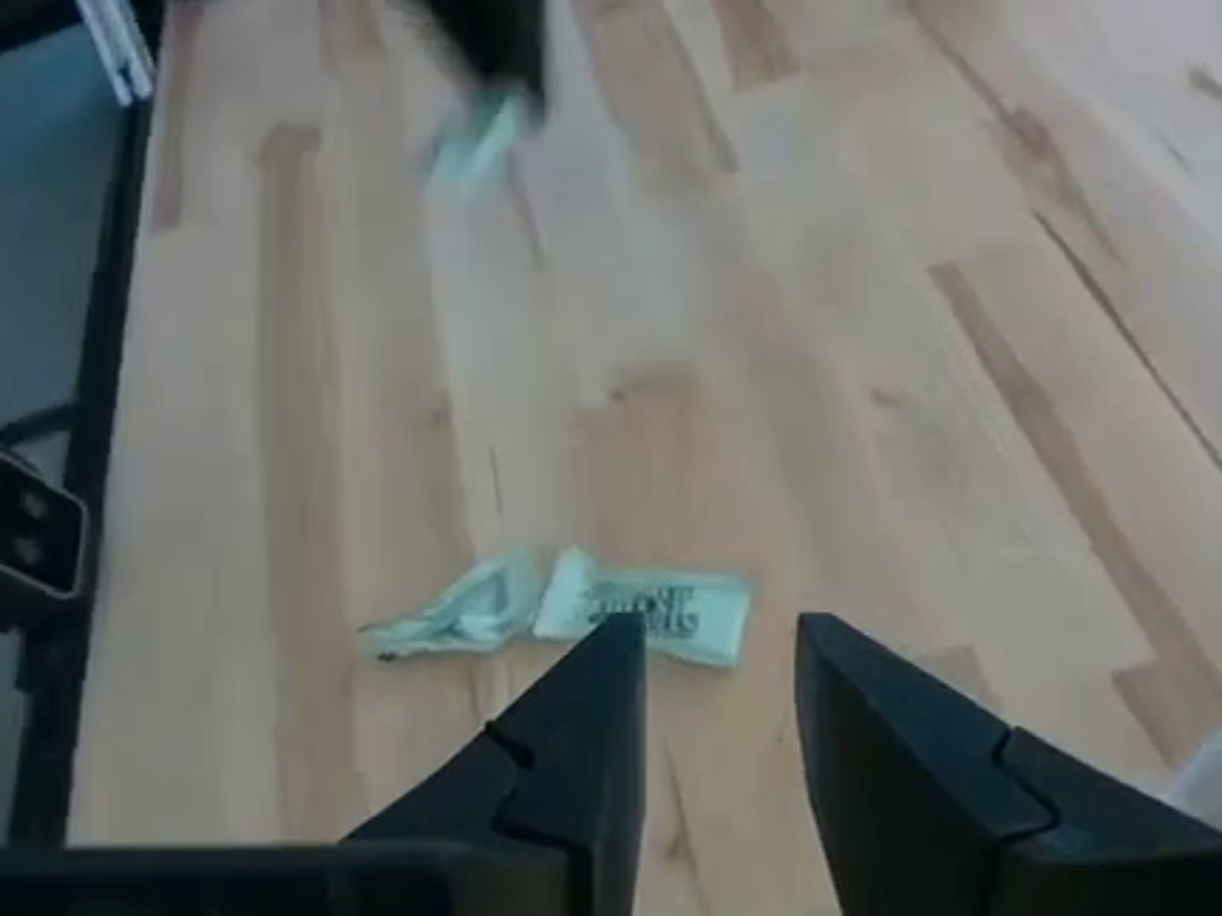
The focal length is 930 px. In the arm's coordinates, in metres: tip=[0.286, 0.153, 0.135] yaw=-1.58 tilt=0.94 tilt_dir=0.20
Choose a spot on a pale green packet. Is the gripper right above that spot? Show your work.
Pale green packet: pixel (693, 608)
Going straight down, the gripper lands at: (856, 877)
Error right in the picture ≈ -0.038 m
Error up in the picture ≈ 0.076 m
Picture right, in the arm's axes = (cos(yaw), sin(yaw)) = (cos(-1.58), sin(-1.58)) = (-0.009, -1.000)
Picture up, in the arm's axes = (-sin(yaw), cos(yaw)) = (1.000, -0.009)
Move = error right · picture right + error up · picture up = -0.038 · (-0.009, -1.000) + 0.076 · (1.000, -0.009) = (0.076, 0.037) m
Target = tip + move = (0.286, 0.153) + (0.076, 0.037) = (0.362, 0.190) m
Distance to move = √(0.076² + 0.037²) = 0.085 m
Lined up (within 0.02 m)? 0.085 ≥ 0.02, so no
